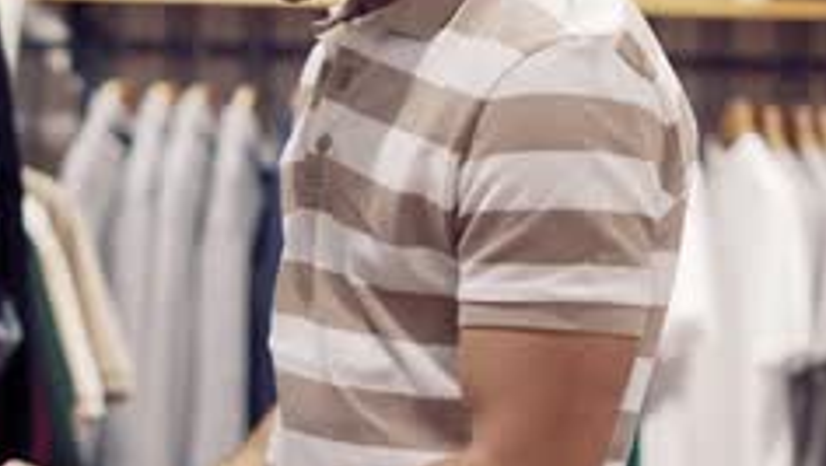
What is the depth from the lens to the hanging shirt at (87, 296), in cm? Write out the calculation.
Edges: (36, 169), (127, 396)
Actual span parallel to the image plane ≈ 40.9 cm
Span in the image = √((127 − 36)² + (396 − 169)²) = 245 px
Focal length ≈ 2340 px
Depth = focal length × actual span / span in the image = 2340 × 40.9 / 245 = 390.6 cm
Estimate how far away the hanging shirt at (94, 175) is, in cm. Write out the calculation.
Edges: (126, 86), (94, 251)
Actual span parallel to the image plane ≈ 29.9 cm
Span in the image = √((126 − 94)² + (251 − 86)²) = 168 px
Depth = focal length × actual span / span in the image = 2340 × 29.9 / 168 = 416.5 cm
